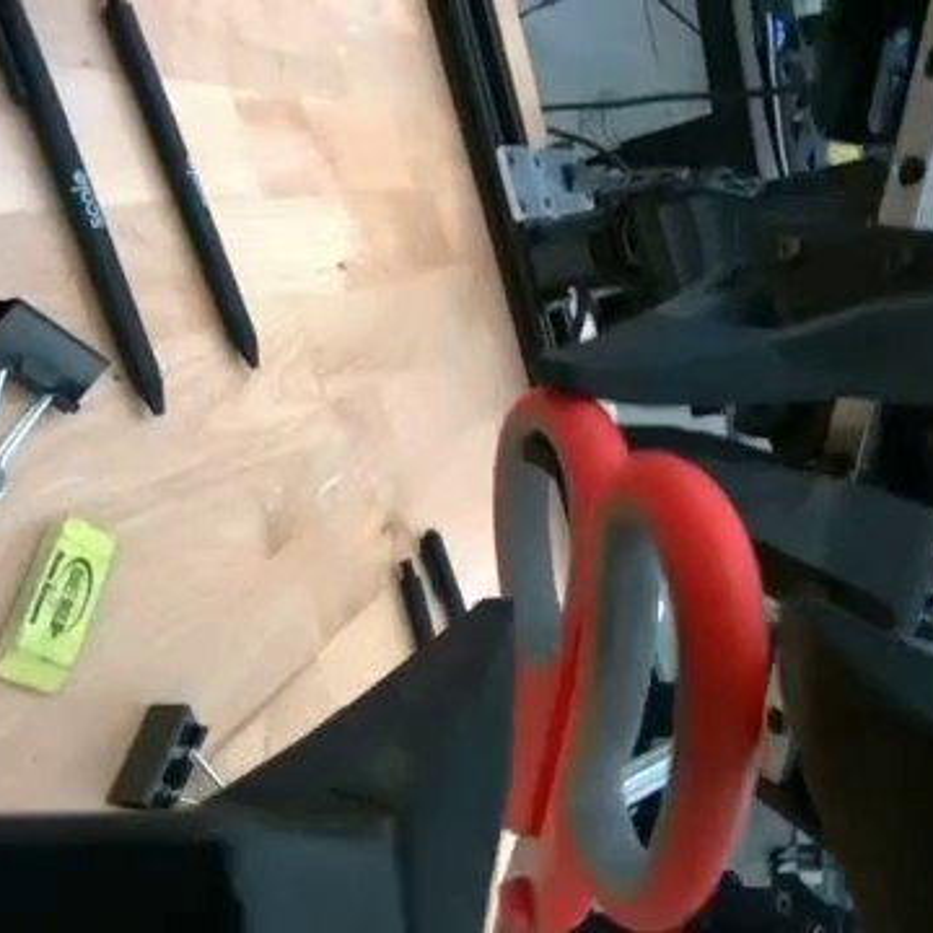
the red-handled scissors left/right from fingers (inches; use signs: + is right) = +0.1
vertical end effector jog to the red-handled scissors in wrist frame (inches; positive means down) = -0.5
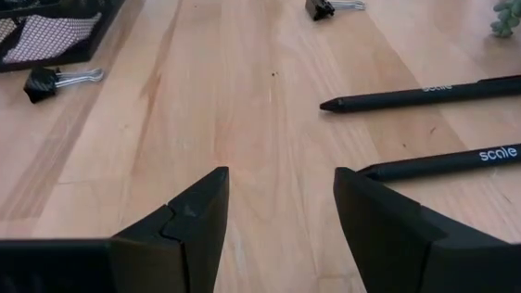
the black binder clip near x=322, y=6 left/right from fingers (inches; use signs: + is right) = +2.1
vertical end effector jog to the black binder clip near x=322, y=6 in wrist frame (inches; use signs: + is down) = -2.5
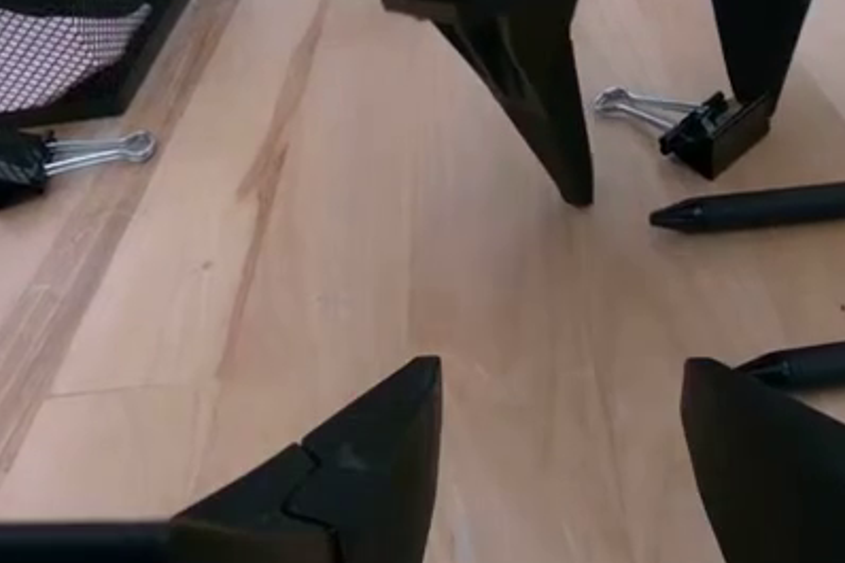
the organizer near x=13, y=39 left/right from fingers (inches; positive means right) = -8.5
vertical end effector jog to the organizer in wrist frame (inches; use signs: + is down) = -1.8
